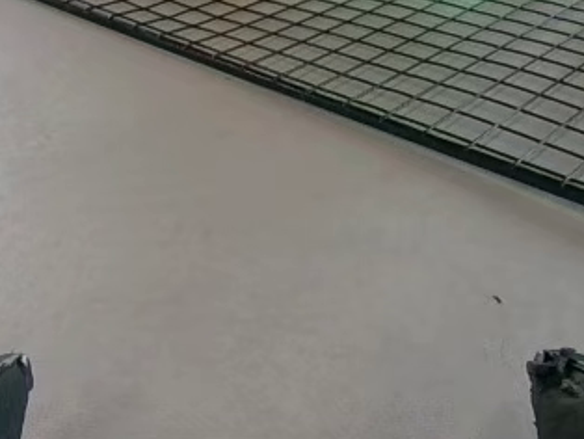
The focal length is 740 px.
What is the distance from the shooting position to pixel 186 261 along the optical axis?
0.533ft

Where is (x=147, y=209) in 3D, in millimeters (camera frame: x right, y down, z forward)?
(-35, -3, 179)

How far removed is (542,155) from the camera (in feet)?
0.648

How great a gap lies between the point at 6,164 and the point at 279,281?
0.087m

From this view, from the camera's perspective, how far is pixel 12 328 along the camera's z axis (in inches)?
5.63

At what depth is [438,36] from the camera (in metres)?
0.260

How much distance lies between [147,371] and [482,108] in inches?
5.08

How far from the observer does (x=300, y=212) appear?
0.586 ft

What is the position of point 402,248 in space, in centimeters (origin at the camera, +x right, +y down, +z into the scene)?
(2.4, 0.7, 16.8)

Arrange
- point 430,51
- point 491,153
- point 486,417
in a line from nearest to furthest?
point 486,417 < point 491,153 < point 430,51

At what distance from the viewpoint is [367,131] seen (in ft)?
0.694

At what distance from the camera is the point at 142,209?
179 mm

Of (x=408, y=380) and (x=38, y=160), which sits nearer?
(x=408, y=380)

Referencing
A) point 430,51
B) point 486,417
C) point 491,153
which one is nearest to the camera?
point 486,417

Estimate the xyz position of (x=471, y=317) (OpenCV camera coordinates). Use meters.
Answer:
(0.035, 0.020, 0.150)

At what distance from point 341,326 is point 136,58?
14.0 cm

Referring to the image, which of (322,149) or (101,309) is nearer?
(101,309)

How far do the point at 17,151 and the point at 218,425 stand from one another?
11.1 centimetres

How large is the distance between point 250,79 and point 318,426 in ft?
0.442

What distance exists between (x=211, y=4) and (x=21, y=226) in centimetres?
14.2

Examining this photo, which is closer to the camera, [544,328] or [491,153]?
[544,328]

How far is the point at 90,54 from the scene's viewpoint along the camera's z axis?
0.251 meters

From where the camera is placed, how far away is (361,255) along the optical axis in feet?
0.544
